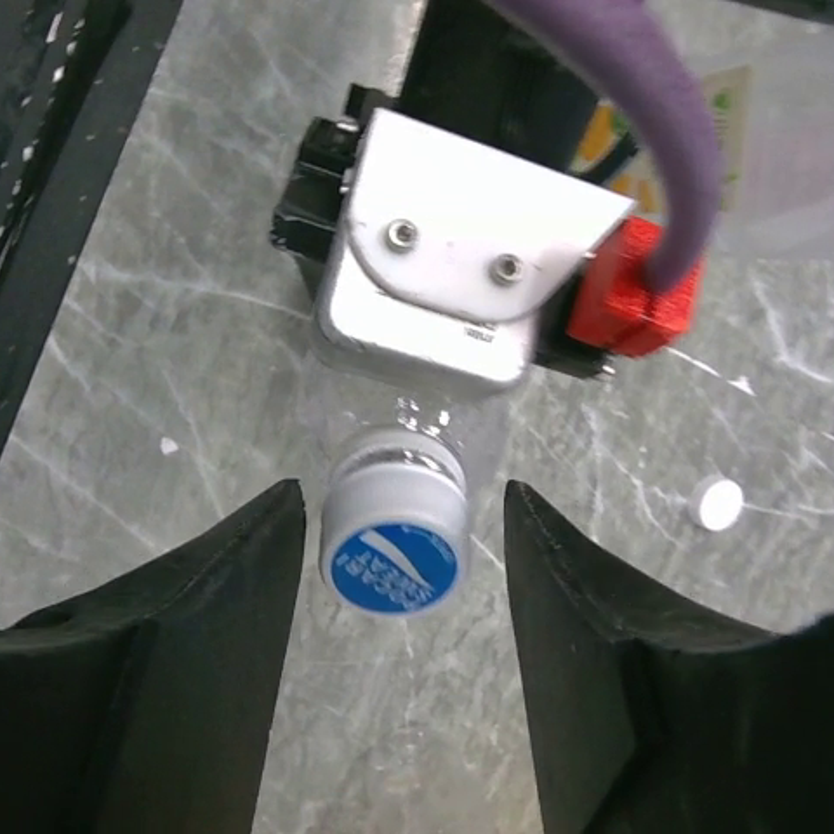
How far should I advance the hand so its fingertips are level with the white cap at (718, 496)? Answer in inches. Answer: Roughly 7.4 in ahead of the tips.
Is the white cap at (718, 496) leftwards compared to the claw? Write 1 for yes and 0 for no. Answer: 0
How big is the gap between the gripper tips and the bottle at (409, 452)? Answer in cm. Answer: approx 1.9 cm
